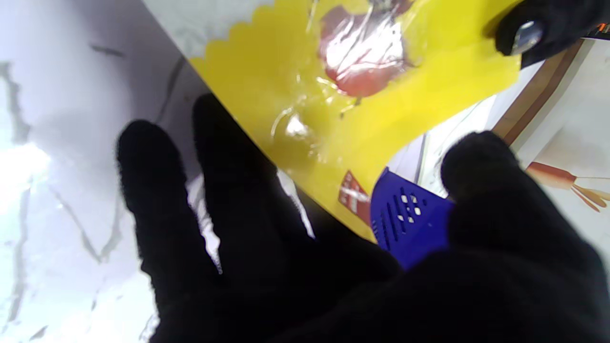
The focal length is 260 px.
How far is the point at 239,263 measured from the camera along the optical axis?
0.268ft

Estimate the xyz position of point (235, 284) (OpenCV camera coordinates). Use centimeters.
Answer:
(-1.8, 3.4, 7.8)

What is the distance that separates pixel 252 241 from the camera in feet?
0.282

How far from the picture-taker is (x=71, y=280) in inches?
3.91

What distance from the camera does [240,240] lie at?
0.281ft

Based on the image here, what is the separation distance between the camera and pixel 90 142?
0.087 meters

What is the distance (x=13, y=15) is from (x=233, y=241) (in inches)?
3.31

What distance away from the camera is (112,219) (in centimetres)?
10.1

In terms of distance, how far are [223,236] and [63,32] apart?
0.075 meters

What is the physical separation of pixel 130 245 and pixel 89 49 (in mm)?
77

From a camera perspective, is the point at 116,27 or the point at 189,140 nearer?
the point at 116,27

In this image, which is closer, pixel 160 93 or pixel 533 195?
pixel 533 195

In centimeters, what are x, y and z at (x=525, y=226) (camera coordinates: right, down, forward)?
(5.5, 1.3, 6.2)

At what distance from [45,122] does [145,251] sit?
0.160 feet

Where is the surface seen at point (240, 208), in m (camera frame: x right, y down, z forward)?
(-0.020, 0.013, 0.090)

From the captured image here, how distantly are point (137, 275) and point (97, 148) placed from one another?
2.53 inches

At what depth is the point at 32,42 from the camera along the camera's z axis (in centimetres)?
6.8

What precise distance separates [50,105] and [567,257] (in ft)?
0.457

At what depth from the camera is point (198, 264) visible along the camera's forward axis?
0.274ft

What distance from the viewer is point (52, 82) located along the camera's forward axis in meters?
0.074
